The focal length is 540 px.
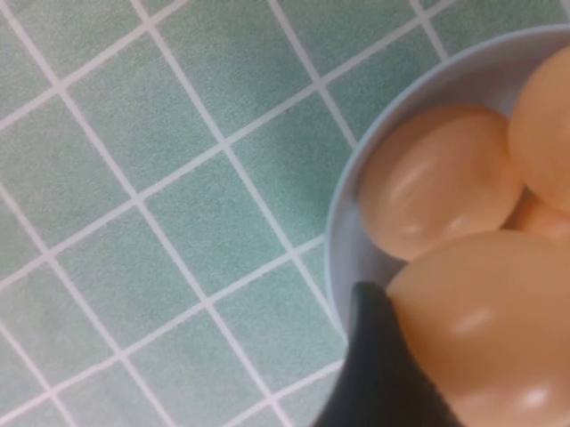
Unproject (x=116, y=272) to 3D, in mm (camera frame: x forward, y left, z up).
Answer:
(209, 63, -21)

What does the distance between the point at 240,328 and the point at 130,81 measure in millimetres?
101

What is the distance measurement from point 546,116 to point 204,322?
0.464ft

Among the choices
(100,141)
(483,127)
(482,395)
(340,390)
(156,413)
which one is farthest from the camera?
(156,413)

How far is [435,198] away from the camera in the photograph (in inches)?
5.99

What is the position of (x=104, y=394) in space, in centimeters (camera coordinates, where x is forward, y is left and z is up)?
(22.2, 7.1, -7.2)

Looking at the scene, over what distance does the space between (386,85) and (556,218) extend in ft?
0.228

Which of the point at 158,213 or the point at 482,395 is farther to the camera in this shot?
the point at 158,213

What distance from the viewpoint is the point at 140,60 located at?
19.0 centimetres

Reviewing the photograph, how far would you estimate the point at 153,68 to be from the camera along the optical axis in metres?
0.190

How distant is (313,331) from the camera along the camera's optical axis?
0.209 metres

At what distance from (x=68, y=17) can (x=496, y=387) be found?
17.6 cm

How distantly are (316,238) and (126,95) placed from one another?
0.086 meters

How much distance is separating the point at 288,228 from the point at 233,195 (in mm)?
24

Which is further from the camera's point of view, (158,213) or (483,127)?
(158,213)

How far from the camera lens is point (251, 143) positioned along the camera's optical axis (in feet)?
0.635

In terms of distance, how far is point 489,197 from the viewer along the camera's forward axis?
15.1cm

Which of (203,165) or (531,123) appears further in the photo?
(203,165)

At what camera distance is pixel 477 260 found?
0.358 ft

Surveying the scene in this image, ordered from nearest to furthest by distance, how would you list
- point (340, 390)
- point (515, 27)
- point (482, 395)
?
point (340, 390), point (482, 395), point (515, 27)

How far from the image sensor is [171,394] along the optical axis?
8.65 inches

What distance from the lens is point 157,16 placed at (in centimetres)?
18.6

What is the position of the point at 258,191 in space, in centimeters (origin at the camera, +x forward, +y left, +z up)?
(19.8, 0.7, 1.0)
